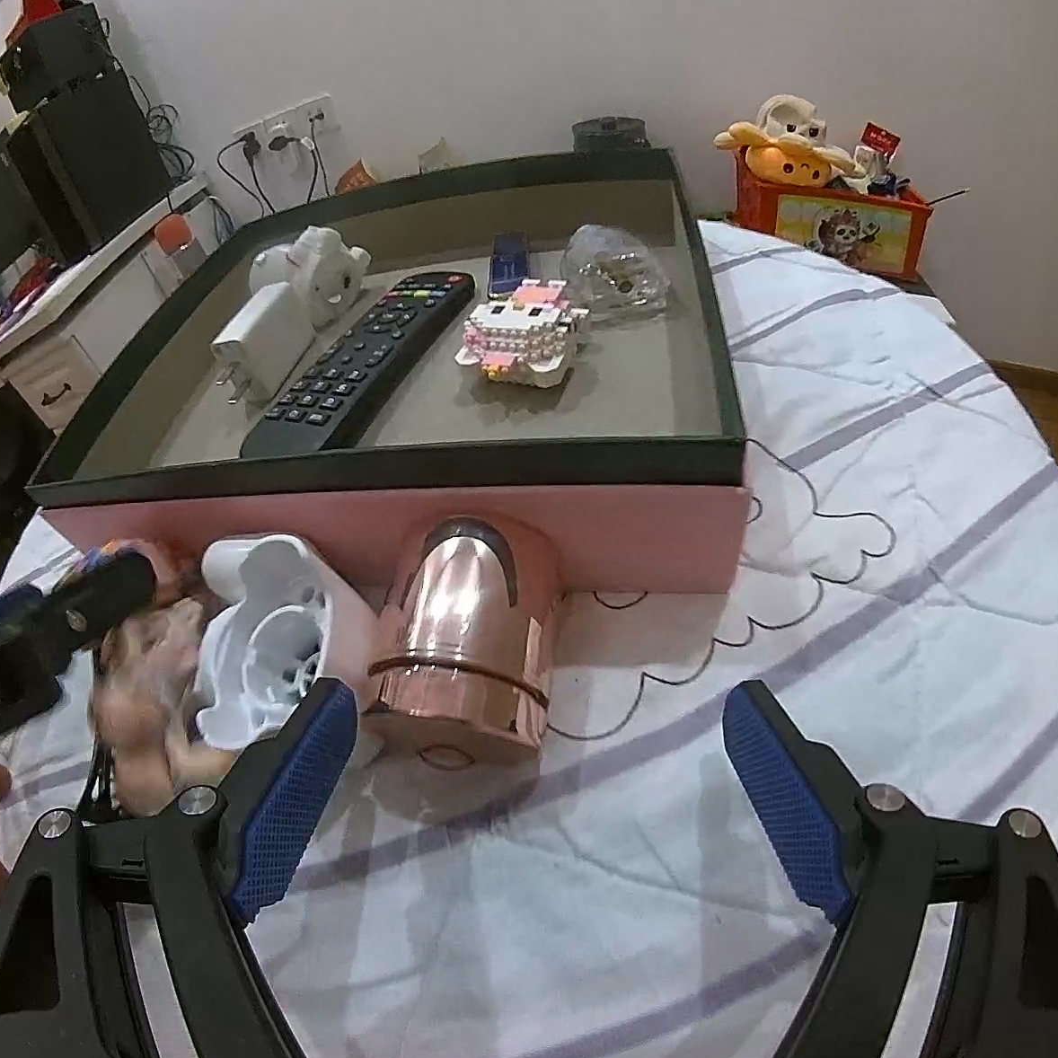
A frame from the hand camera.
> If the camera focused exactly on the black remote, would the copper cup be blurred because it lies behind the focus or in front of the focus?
In front of the focus
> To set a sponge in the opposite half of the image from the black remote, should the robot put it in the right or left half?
Right
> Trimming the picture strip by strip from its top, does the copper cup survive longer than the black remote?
Yes
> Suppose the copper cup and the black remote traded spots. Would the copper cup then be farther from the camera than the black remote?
Yes
